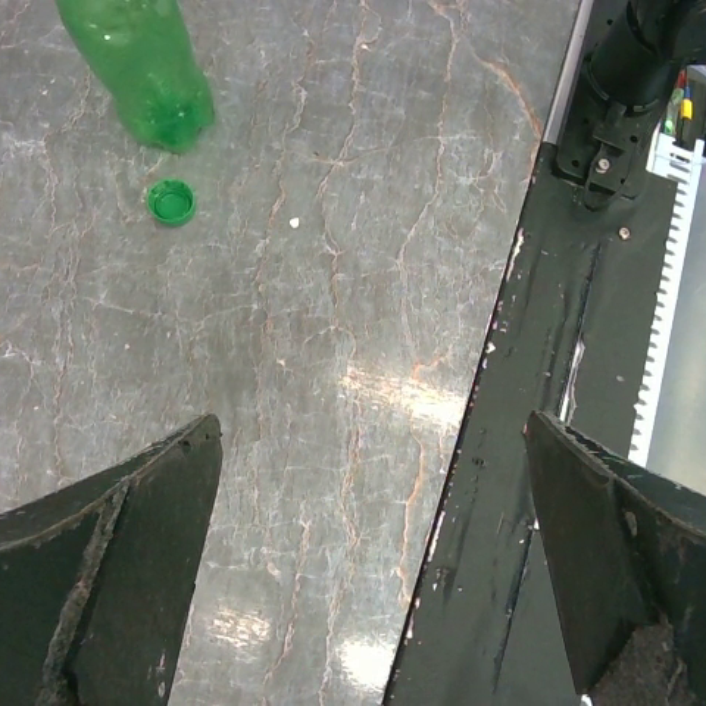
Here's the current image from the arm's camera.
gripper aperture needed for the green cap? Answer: 3.0 cm.
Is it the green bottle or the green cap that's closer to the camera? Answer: The green bottle.
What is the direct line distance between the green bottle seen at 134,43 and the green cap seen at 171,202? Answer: 10.3 cm.
